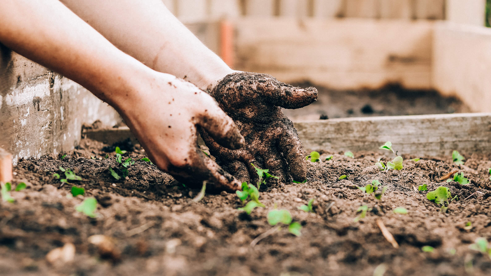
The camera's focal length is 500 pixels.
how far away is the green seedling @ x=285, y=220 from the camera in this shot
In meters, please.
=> Roughly 0.501 meters.
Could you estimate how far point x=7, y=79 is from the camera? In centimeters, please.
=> Roughly 62.8 centimeters.
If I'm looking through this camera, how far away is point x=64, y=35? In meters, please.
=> Roughly 0.562 meters.
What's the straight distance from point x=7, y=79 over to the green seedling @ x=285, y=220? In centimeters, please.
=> Roughly 39.2 centimeters.
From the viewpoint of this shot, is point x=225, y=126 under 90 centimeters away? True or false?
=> True.
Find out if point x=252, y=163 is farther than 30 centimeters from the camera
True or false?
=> True.
